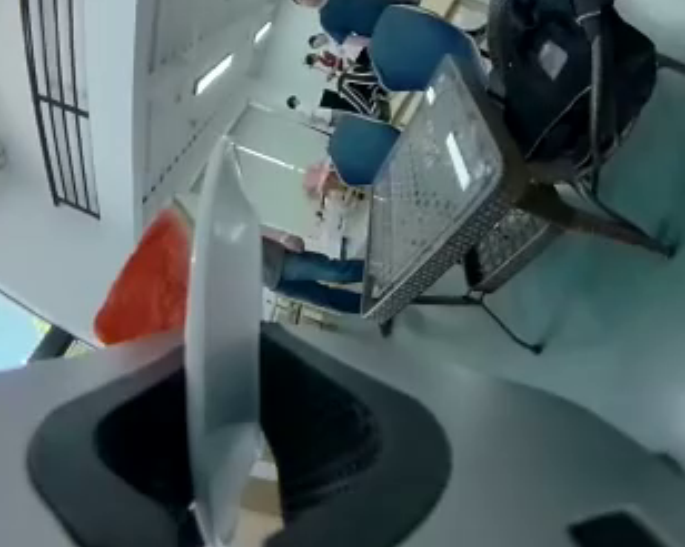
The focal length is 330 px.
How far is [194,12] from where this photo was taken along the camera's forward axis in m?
2.67

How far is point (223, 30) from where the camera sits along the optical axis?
12.062 ft

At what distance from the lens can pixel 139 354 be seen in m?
0.08

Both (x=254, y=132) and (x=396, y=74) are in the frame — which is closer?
(x=396, y=74)

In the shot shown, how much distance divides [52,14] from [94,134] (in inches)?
45.46

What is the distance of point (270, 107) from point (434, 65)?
5775mm

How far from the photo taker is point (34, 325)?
9.531 ft

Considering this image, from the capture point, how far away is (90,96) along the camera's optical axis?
1941mm

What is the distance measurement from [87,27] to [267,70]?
5.51m

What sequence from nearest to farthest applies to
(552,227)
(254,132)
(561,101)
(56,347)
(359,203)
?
1. (561,101)
2. (552,227)
3. (56,347)
4. (359,203)
5. (254,132)

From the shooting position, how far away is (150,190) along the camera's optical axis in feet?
12.90

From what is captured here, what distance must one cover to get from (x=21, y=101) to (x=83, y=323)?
2.61m

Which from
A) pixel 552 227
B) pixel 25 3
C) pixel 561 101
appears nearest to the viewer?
pixel 561 101

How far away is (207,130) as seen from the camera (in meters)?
5.09

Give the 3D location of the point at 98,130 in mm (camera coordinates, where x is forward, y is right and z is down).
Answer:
(2215, -2099, -1147)

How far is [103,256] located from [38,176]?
1.50m

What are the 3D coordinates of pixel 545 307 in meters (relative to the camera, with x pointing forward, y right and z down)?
(1.188, 0.709, 0.149)

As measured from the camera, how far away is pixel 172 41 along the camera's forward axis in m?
2.56

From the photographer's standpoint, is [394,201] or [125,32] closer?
[394,201]

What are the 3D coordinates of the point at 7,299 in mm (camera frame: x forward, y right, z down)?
(2820, -3754, 618)

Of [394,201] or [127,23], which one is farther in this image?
[127,23]

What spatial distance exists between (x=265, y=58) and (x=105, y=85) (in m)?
5.26

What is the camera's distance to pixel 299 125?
632.0cm
